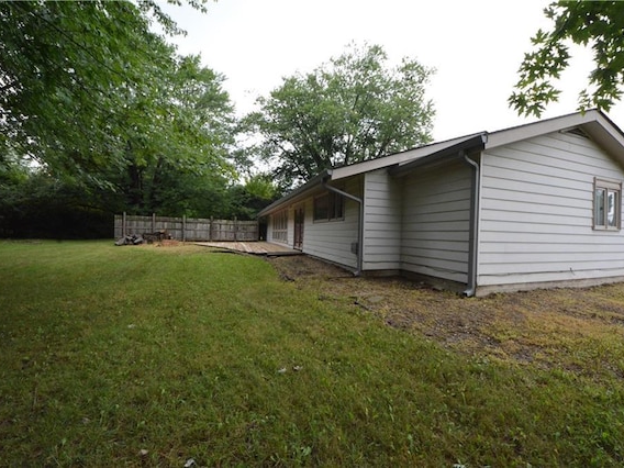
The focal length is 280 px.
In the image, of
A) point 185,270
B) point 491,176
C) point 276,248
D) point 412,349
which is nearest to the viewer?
point 412,349

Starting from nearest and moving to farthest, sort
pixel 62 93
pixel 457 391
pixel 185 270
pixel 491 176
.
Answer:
1. pixel 457 391
2. pixel 62 93
3. pixel 491 176
4. pixel 185 270

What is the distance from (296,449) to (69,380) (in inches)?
77.1

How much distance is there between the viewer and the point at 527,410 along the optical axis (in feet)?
6.20

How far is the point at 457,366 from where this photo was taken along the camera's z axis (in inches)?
96.6

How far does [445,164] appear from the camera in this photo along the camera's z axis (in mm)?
5668

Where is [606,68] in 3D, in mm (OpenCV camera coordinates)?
(2381, -1333, 2199)

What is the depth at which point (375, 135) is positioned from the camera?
2163cm

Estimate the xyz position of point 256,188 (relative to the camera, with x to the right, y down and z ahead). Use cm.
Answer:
(-506, -421, 2608)

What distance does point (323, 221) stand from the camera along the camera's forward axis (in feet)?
31.6

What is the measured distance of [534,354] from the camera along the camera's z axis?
2.75 meters

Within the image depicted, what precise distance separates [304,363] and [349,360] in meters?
0.42

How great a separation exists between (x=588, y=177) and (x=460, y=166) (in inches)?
135

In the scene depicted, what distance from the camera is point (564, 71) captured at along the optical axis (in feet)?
8.47

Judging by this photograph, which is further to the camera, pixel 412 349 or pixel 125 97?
pixel 125 97

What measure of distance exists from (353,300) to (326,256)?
4.55 metres

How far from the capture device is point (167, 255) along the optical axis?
9.42 meters

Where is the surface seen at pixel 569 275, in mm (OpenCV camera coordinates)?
(5629, 897, 5975)

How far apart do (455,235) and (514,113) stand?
281 centimetres

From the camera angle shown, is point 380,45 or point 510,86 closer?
point 510,86

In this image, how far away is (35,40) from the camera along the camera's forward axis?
325cm

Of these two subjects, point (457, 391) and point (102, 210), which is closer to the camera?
point (457, 391)

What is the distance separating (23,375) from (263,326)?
2.08m
